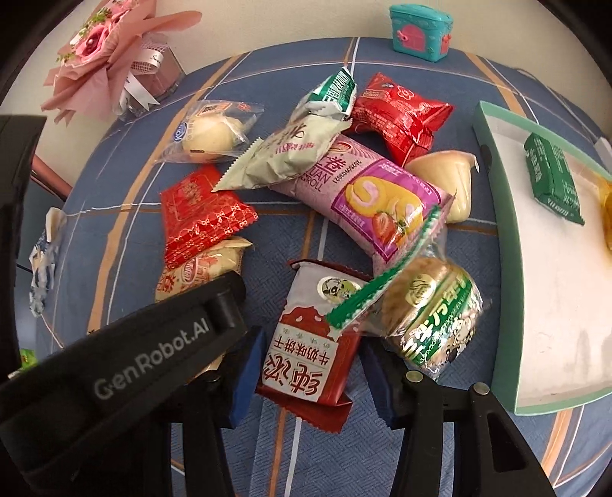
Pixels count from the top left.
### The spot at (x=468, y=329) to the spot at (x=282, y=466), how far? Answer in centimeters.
12.6

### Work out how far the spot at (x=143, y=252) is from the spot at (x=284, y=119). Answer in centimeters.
17.5

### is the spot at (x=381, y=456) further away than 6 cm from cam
yes

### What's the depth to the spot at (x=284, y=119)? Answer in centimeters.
18.1

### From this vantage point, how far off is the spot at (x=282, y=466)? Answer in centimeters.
10.2

